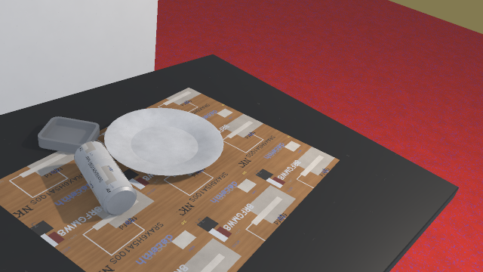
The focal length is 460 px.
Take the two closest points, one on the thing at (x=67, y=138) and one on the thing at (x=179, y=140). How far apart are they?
0.015 m
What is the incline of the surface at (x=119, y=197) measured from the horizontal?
90 degrees
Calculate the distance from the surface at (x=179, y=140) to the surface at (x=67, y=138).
0.202 m
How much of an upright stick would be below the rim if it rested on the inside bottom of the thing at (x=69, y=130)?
0.014 m
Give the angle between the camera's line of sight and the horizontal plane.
33 degrees
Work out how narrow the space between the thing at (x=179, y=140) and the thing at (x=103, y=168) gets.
0.009 m
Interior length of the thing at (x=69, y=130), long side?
0.079 m
